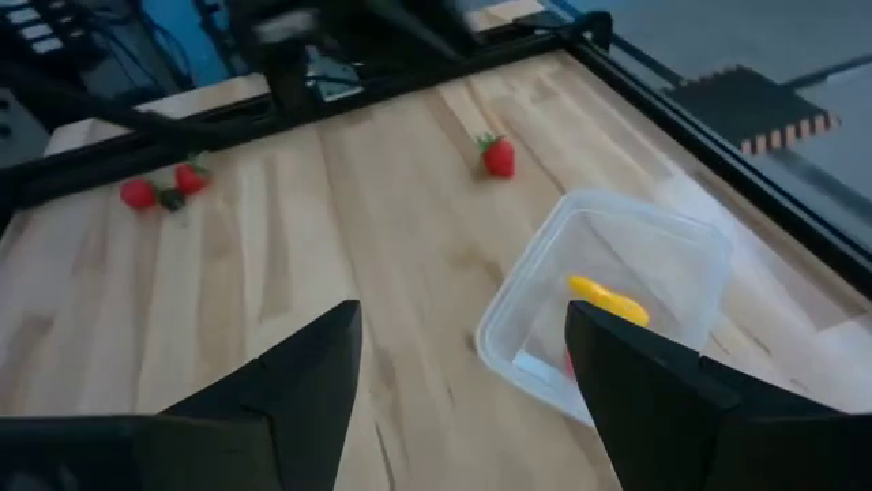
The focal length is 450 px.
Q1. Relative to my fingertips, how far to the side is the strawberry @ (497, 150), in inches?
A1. For the strawberry @ (497, 150): 2.1 in right.

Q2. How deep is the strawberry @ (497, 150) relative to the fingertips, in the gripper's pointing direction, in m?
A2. 0.350 m in the pointing direction.

